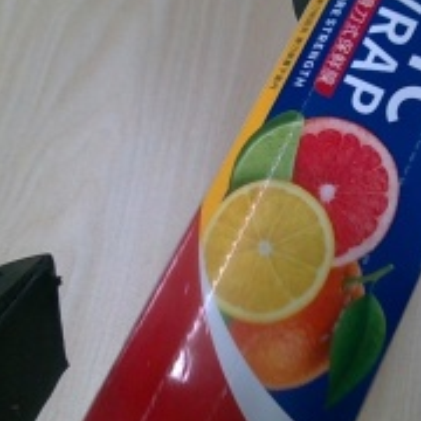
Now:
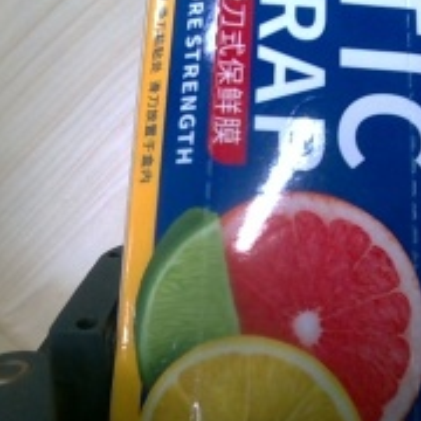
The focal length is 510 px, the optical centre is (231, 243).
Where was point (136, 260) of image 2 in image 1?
moved
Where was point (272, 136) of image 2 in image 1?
moved
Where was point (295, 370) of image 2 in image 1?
moved
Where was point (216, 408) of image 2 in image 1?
moved
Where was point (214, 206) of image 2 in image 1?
moved
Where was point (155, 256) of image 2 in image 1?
moved
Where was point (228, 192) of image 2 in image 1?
moved
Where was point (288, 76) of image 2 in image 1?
moved
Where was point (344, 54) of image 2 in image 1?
moved
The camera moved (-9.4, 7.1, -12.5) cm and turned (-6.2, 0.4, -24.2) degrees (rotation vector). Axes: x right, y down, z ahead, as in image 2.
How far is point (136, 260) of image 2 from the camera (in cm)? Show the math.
Match in image 1: it moved, so can't triangulate
Depth: about 7.5 cm
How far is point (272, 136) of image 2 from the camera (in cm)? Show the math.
Match in image 1: it moved, so can't triangulate
Depth: about 7.8 cm
